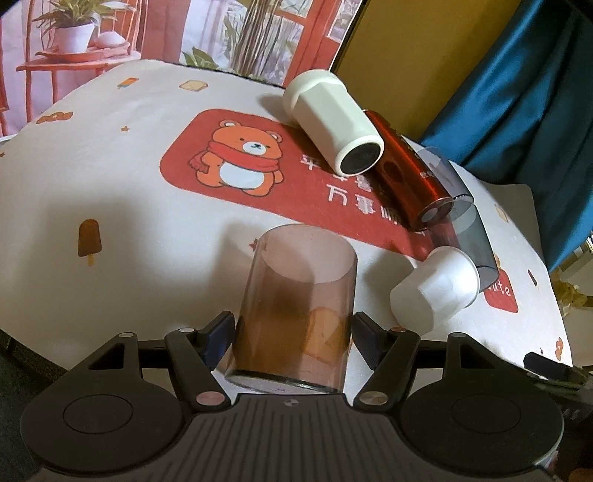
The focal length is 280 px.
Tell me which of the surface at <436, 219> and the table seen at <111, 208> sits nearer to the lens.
table seen at <111, 208>
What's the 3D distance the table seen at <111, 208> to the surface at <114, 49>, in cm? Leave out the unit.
61.7
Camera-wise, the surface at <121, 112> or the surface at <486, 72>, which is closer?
surface at <121, 112>
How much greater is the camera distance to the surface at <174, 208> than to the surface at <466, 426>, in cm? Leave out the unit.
17.6
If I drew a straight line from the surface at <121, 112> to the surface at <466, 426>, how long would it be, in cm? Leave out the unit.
41.2
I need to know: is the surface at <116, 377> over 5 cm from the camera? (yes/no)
yes
